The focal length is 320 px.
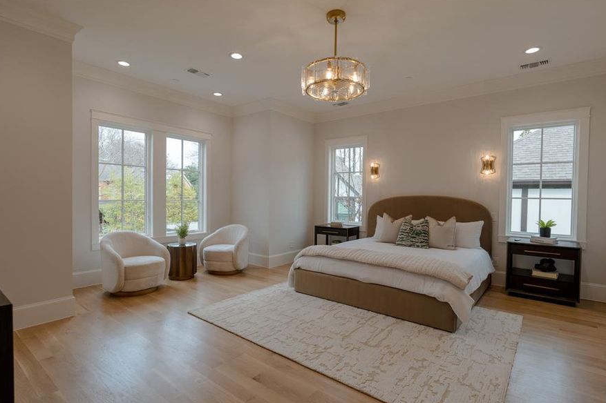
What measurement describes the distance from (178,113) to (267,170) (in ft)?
5.89

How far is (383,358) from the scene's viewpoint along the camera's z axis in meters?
2.56

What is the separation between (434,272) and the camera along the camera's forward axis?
123 inches

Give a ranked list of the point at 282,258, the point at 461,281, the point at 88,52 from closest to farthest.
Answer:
the point at 461,281 → the point at 88,52 → the point at 282,258

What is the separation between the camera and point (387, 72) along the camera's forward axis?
4.44 metres

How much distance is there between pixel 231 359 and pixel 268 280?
236cm

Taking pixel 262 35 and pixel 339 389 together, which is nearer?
pixel 339 389

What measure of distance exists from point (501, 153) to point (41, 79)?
5.71 m

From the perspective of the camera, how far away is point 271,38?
351cm

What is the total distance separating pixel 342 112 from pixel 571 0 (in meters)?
3.86

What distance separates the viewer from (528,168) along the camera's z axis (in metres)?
4.56

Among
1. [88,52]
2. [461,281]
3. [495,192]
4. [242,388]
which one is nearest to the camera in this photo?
[242,388]

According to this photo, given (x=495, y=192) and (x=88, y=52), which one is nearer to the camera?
(x=88, y=52)

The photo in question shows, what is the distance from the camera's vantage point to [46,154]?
10.5 ft

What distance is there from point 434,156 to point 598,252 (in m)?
2.43

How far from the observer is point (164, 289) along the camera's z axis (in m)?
4.39

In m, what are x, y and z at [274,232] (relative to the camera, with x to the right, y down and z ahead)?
(-0.52, 0.57, 5.85)

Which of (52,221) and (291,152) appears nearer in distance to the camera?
(52,221)

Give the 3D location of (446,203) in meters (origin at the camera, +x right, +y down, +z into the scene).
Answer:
(2.28, 0.03, 5.05)

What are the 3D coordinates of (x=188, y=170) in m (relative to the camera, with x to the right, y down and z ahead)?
(-2.07, -0.56, 5.77)

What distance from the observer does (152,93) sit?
16.7 ft

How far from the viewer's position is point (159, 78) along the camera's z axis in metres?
4.76

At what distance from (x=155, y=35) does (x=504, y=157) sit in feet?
15.8
